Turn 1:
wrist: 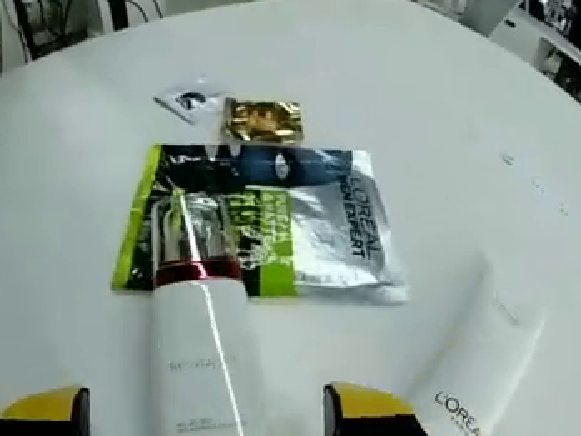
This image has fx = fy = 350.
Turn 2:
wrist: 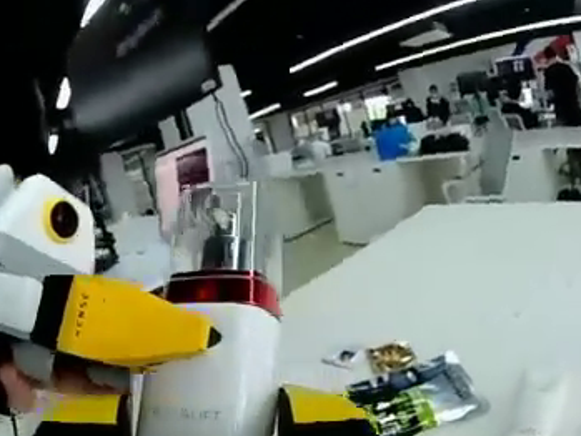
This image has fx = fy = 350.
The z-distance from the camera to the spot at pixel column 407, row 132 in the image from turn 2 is 105.5 inches.
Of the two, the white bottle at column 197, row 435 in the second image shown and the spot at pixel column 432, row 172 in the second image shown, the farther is the spot at pixel column 432, row 172 in the second image shown.
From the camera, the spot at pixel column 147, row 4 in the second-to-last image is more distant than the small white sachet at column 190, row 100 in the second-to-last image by 51.1 inches.
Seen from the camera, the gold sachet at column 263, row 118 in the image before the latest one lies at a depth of 11.0 inches.
